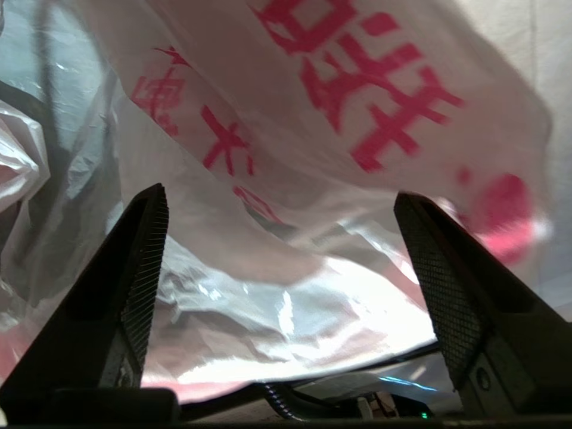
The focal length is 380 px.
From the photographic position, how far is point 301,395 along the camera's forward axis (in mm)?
357

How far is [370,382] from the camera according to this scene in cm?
38.5

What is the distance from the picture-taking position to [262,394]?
341 mm

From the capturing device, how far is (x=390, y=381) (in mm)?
390

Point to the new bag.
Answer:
[255, 279]
